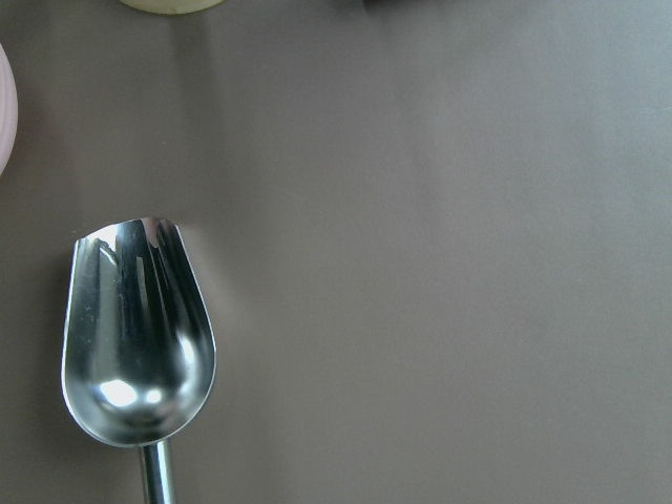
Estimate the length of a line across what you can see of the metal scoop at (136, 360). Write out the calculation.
Real span ~ 9.8 cm
Opposite edges: (62, 360), (214, 360)
Span in pixels = 214 - 62 = 152 px
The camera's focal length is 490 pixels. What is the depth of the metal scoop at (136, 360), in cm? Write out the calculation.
Depth = focal length * real span / span in pixels = 490 * 9.8 / 152 = 31.6 cm
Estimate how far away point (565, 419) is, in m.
0.354
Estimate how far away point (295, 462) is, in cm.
34.8
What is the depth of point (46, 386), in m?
0.346
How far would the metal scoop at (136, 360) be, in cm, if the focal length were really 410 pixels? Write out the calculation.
Depth = focal length * real span / span in pixels = 410 * 9.8 / 152 = 26.4 cm
